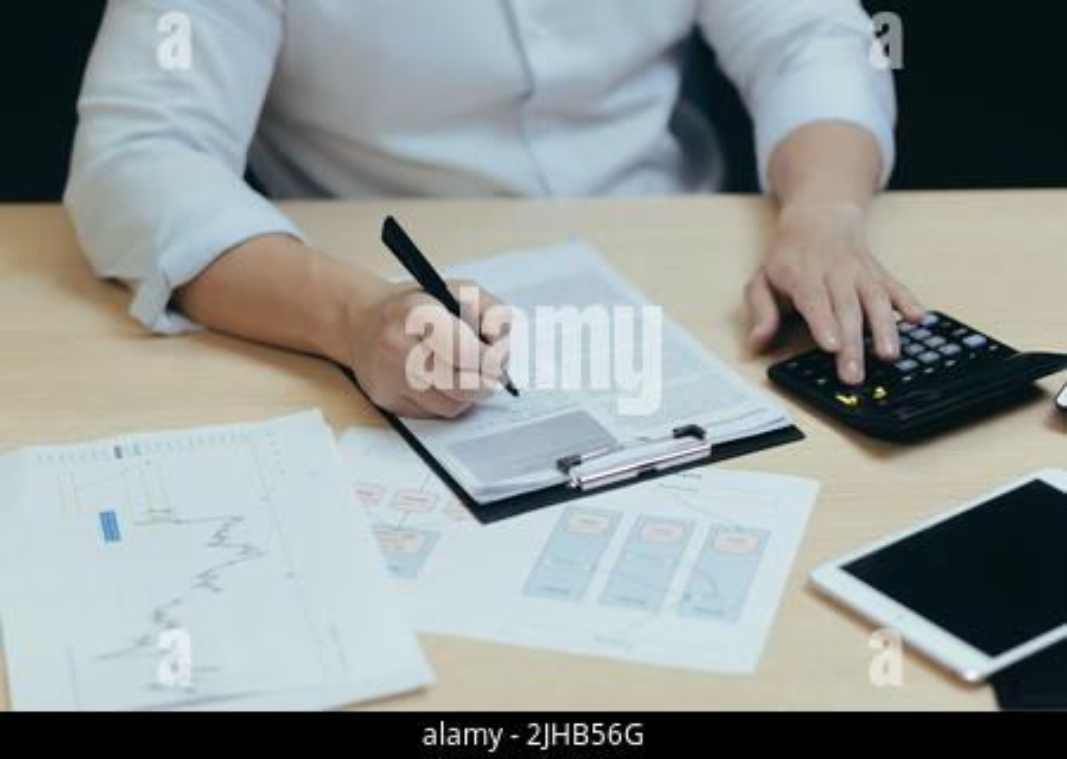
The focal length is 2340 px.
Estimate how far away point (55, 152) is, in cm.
192.6
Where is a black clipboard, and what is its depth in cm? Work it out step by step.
Position in the image: (563, 489)
Edges: (435, 470), (800, 437)
Size in the image = √((800 − 435)² + (470 − 437)²) = 366 px
Real size ≈ 20.9 cm
Distance from the camera = focal length × real size / size in the image = 2340 × 20.9 / 366 = 133.6 cm
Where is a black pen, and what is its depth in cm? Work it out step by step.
Position in the image: (427, 276)
Edges: (385, 221), (518, 394)
Size in the image = √((518 − 385)² + (394 − 221)²) = 218 px
Real size ≈ 13.5 cm
Distance from the camera = focal length × real size / size in the image = 2340 × 13.5 / 218 = 144.9 cm
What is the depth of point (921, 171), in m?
2.03
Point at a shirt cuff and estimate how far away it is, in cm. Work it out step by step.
Position in the image: (200, 259)
Edges: (133, 316), (273, 207)
Size in the image = √((273 − 133)² + (316 − 207)²) = 177 px
Real size ≈ 11.9 cm
Distance from the camera = focal length × real size / size in the image = 2340 × 11.9 / 177 = 157.3 cm
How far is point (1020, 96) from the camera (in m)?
1.97
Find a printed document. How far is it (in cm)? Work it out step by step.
Position in the image: (586, 375)
Edges: (406, 423), (771, 399)
Size in the image = √((771 − 406)² + (423 − 399)²) = 366 px
Real size ≈ 22.7 cm
Distance from the camera = focal length × real size / size in the image = 2340 × 22.7 / 366 = 145.1 cm
